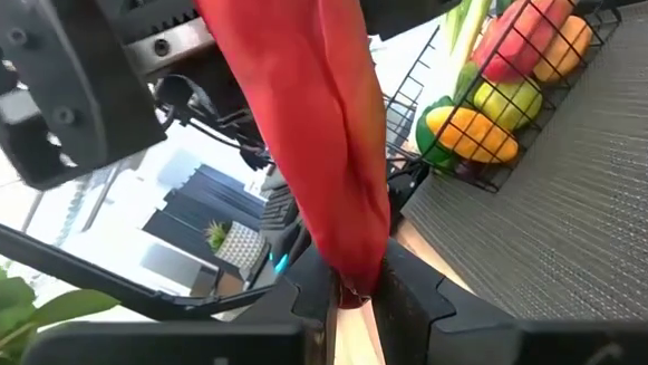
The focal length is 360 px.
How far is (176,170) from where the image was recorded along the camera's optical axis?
15.934 feet

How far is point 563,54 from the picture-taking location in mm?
402

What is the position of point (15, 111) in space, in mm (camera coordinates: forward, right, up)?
(121, -105, 24)

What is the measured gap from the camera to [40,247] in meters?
0.58

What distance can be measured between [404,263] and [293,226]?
0.85 metres

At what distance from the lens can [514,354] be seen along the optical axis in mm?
41

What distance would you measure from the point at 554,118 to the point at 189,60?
1.408 ft

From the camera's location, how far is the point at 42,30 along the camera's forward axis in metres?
0.10

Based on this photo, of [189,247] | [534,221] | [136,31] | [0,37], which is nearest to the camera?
[0,37]

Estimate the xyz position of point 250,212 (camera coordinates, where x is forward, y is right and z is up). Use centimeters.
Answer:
(482.5, -98.4, -40.3)

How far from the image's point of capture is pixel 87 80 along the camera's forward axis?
10.9 cm

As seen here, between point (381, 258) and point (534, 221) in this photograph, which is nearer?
point (381, 258)

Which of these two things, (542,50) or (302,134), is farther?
(542,50)

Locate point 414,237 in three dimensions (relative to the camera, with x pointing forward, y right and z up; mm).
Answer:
(561, 140, -85)

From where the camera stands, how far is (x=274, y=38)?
0.07m

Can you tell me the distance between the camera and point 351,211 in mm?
83

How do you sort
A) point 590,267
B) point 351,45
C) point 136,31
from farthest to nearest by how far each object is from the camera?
point 590,267 > point 136,31 > point 351,45

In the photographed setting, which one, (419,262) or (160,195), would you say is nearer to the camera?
(419,262)

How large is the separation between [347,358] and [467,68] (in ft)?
1.50

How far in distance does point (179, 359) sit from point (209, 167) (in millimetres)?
5113

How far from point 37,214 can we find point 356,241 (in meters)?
5.59

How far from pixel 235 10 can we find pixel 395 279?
0.06 meters

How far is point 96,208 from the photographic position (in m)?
4.74
